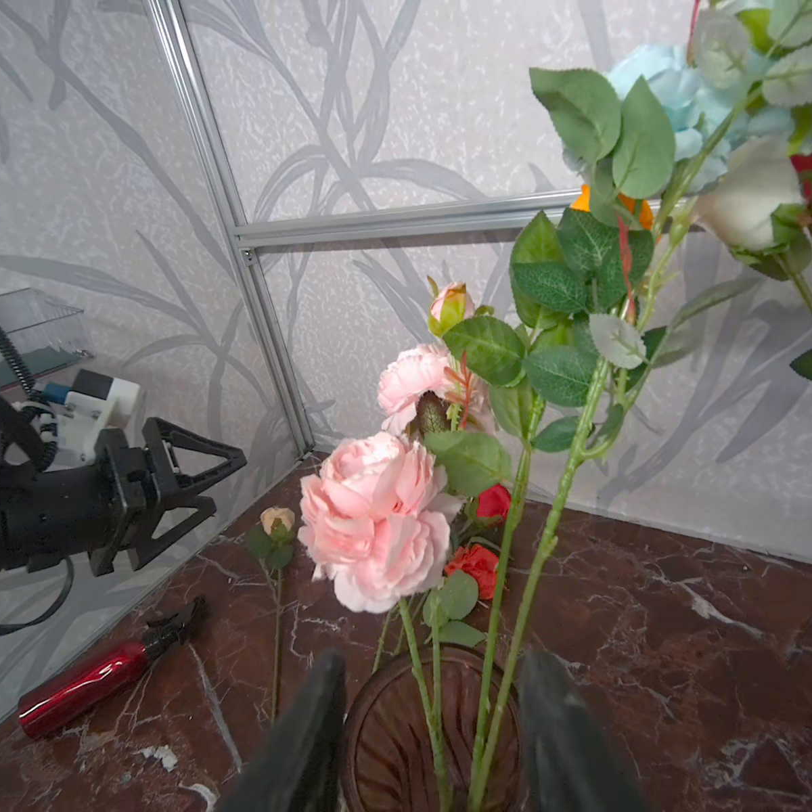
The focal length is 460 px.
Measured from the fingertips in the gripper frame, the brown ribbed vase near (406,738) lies 0.010 m left, 0.192 m down and 0.096 m forward.
